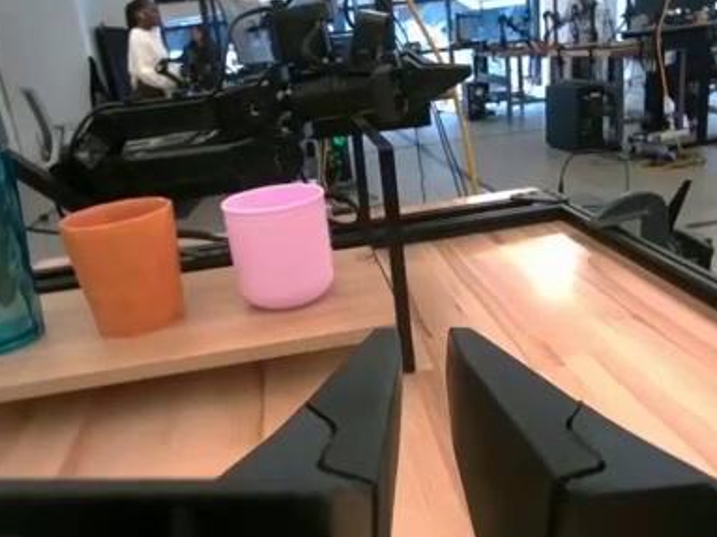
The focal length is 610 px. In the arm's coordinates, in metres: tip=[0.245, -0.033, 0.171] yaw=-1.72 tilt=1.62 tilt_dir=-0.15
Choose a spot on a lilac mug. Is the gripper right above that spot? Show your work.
Lilac mug: at (281, 244)
Spot straight below the gripper: below the picture
Offset right in the picture ≈ -0.094 m
Offset up in the picture ≈ 0.359 m
Picture right, in the arm's axes = (cos(yaw), sin(yaw)) = (cos(-1.72), sin(-1.72)) = (-0.149, -0.989)
Picture up, in the arm's axes = (-sin(yaw), cos(yaw)) = (0.989, -0.149)
Move = offset right × picture right + offset up × picture up = -0.094 × (-0.149, -0.989) + 0.359 × (0.989, -0.149) = (0.369, 0.039) m
Goal = tip + move = (0.245, -0.033) + (0.369, 0.039) = (0.614, 0.006) m
Length of the move = √(0.369² + 0.039²) = 0.371 m
Lined up (within 0.02 m)? 0.371 ≥ 0.02, so no
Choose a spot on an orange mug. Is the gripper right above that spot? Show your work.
Orange mug: at (128, 262)
Spot straight below the gripper: below the picture
Offset right in the picture ≈ -0.211 m
Offset up in the picture ≈ 0.339 m
Picture right, in the arm's axes = (cos(yaw), sin(yaw)) = (cos(-1.72), sin(-1.72)) = (-0.149, -0.989)
Picture up, in the arm's axes = (-sin(yaw), cos(yaw)) = (0.989, -0.149)
Move = offset right × picture right + offset up × picture up = -0.211 × (-0.149, -0.989) + 0.339 × (0.989, -0.149) = (0.367, 0.158) m
Goal = tip + move = (0.245, -0.033) + (0.367, 0.158) = (0.612, 0.125) m
Length of the move = √(0.367² + 0.158²) = 0.400 m
Lined up (within 0.02 m)? 0.400 ≥ 0.02, so no
